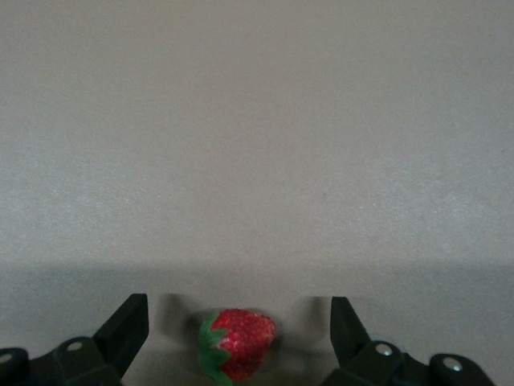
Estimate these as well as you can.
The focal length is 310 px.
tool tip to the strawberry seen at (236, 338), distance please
~2.8 cm
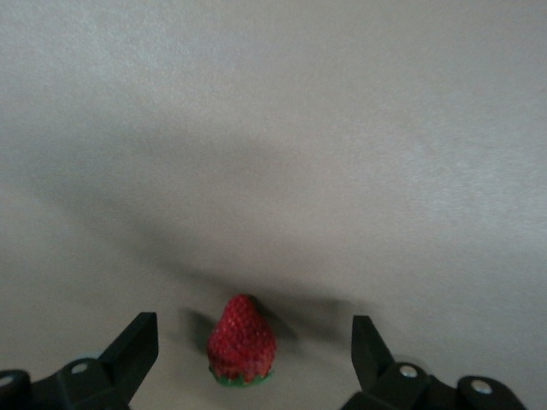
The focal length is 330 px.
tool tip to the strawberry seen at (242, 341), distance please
~2.3 cm
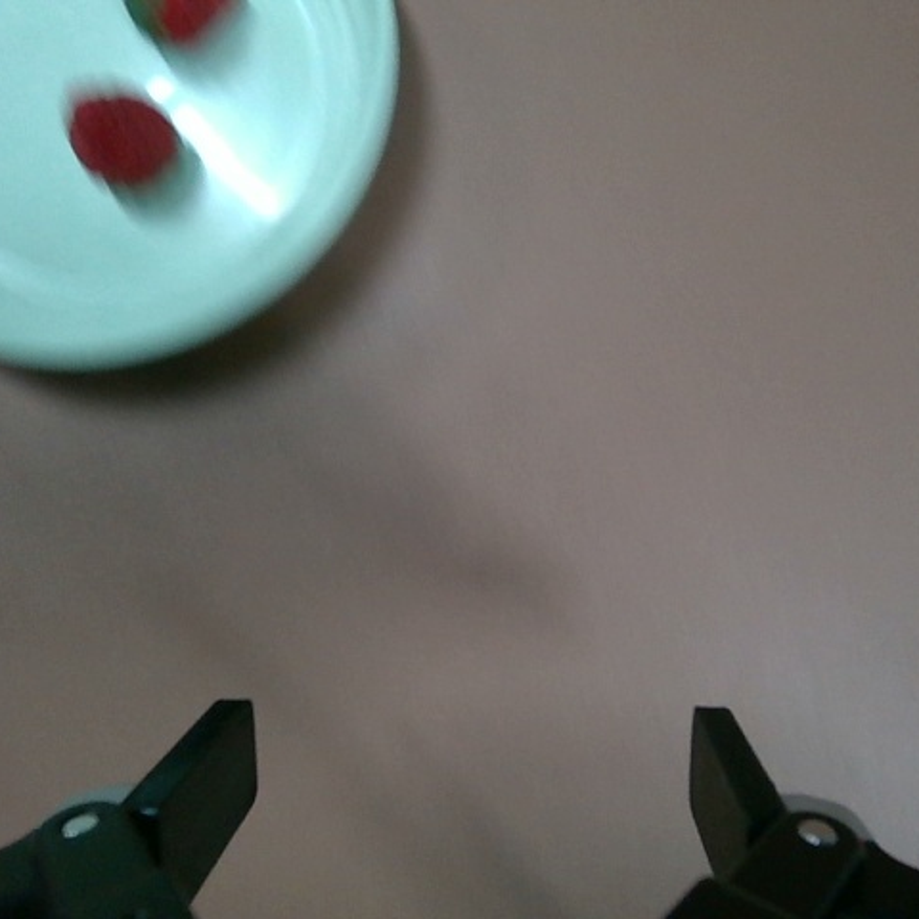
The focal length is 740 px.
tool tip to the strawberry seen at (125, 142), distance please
~21.5 cm
